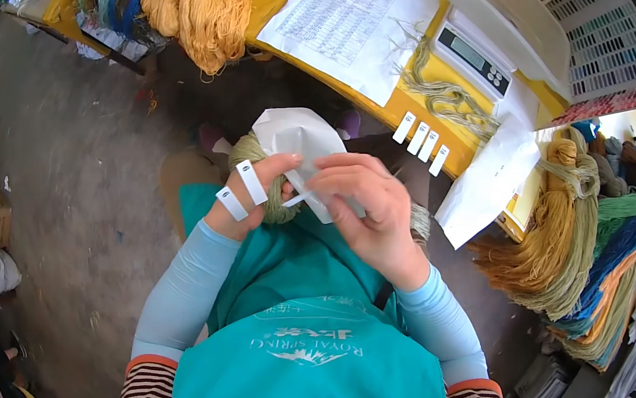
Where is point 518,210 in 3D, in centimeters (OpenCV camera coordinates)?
(34.7, 1.2, 37.6)

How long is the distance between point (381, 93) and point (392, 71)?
0.043 metres

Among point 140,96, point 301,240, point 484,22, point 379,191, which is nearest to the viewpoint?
point 379,191

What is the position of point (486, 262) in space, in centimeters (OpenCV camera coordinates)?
(38.1, 13.4, 51.5)

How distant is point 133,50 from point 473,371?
4.391ft

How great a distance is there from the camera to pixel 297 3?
33.7cm

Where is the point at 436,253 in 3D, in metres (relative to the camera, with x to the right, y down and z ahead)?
(0.510, 0.224, 1.070)

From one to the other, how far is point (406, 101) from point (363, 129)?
63.2cm

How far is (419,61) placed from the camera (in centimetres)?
35.5

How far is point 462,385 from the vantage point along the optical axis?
23.1 centimetres

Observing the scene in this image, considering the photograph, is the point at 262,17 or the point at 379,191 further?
the point at 262,17

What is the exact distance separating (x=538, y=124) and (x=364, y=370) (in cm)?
51.4

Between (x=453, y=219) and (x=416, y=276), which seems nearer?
(x=416, y=276)

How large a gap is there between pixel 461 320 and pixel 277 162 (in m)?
0.305

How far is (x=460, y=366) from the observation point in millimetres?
275

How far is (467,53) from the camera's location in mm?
337

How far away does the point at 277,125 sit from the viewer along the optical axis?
12.79 inches

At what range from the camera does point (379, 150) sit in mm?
577

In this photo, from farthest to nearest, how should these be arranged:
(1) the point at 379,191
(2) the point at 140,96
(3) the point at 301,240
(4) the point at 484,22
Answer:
(2) the point at 140,96
(3) the point at 301,240
(4) the point at 484,22
(1) the point at 379,191

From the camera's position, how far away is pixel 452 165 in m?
0.367

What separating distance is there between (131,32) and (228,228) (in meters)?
0.423

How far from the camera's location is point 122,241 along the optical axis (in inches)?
37.50

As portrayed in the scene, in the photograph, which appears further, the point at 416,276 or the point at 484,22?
the point at 484,22
